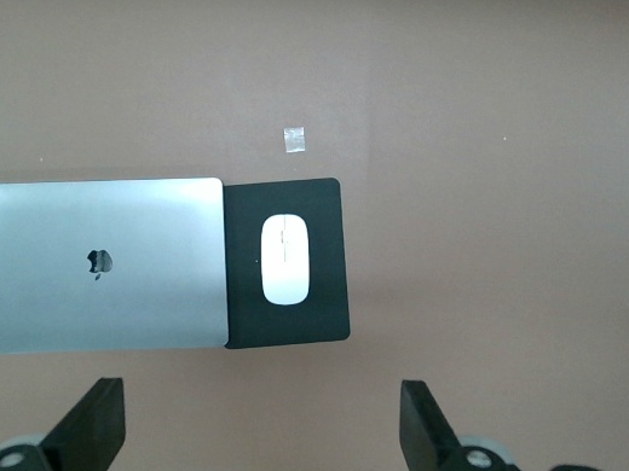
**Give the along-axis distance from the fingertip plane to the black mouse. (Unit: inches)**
Not in the image

